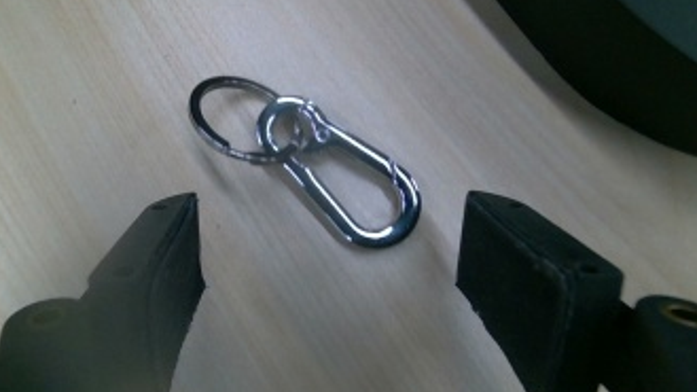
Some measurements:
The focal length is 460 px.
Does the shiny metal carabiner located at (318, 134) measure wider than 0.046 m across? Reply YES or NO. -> NO
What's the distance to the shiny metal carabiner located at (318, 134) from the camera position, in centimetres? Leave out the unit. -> 12.4
